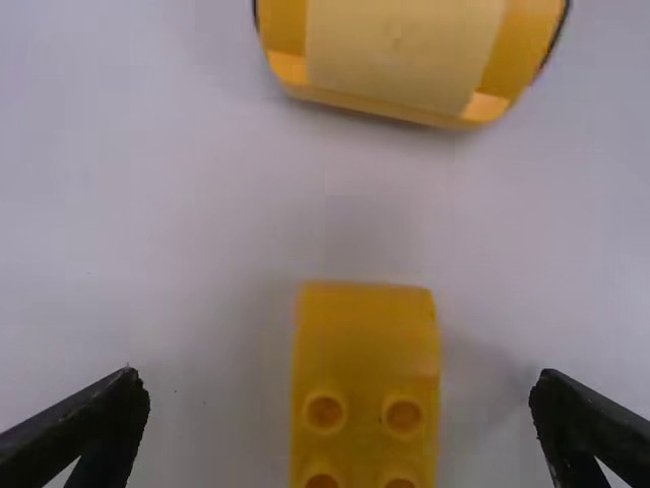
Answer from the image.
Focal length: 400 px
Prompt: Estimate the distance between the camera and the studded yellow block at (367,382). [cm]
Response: The studded yellow block at (367,382) sits about 8.1 cm away.

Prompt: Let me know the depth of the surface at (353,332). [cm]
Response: The camera is 8.5 cm from the surface at (353,332).

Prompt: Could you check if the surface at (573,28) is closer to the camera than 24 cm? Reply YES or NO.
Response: YES.

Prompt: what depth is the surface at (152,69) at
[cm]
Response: 10.3 cm from the camera.

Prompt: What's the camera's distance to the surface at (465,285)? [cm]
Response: 10.3 cm, roughly.

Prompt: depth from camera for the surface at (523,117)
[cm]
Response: Depth: 10.1 cm.

